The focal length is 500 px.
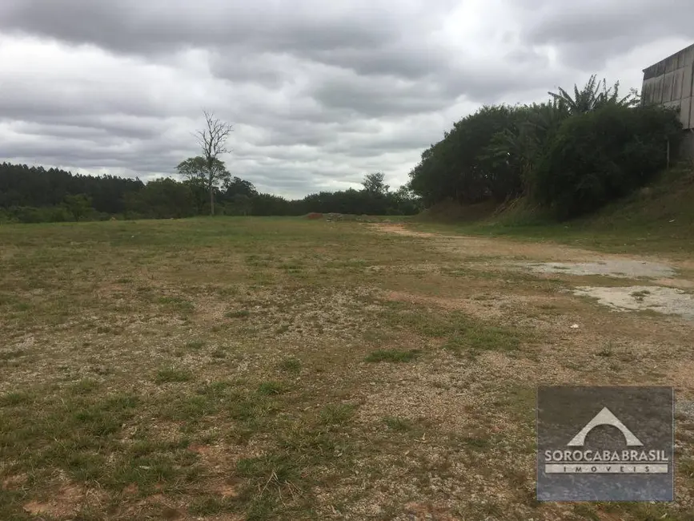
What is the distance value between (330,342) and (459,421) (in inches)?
87.6

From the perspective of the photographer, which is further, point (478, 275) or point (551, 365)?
point (478, 275)

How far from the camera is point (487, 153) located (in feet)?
117

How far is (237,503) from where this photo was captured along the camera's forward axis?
2.58m

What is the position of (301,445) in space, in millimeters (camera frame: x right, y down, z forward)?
(-286, 1157, 3137)

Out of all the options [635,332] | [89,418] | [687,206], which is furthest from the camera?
[687,206]

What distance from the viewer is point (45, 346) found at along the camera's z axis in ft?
17.2

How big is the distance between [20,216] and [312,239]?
42.4 m

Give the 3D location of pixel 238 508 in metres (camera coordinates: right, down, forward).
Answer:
(-0.55, 1.26, 2.54)

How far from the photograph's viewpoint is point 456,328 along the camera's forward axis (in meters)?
6.08

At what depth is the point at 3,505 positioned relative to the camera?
8.28 ft

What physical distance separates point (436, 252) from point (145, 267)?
8.57 metres

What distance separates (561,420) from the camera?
344 cm

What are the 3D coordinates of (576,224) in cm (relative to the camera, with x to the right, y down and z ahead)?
(1091, -169, 2375)

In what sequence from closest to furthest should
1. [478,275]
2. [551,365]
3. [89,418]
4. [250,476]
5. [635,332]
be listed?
1. [250,476]
2. [89,418]
3. [551,365]
4. [635,332]
5. [478,275]

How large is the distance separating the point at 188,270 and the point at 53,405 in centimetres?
760

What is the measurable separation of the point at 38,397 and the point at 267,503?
2380mm

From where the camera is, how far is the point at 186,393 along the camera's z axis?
396 cm

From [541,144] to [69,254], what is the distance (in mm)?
25117

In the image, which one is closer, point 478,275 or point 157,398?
point 157,398

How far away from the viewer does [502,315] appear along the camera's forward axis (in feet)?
22.3

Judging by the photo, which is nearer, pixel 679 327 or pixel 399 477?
pixel 399 477

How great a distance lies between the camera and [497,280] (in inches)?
386
